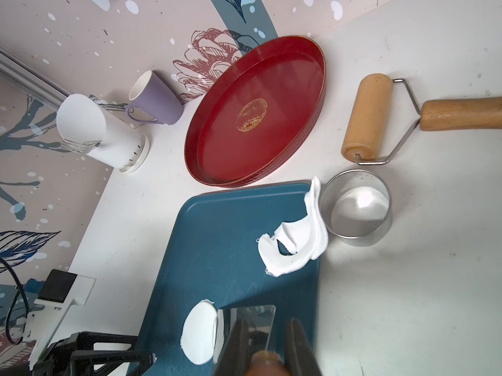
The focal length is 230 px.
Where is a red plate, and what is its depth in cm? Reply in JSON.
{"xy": [257, 112], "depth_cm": 42.3}
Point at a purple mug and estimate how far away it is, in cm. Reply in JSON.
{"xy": [154, 98], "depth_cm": 53.5}
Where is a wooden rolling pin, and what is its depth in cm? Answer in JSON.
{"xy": [468, 111], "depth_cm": 21.0}
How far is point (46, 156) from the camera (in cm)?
63.1
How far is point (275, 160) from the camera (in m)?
0.33
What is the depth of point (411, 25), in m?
0.32
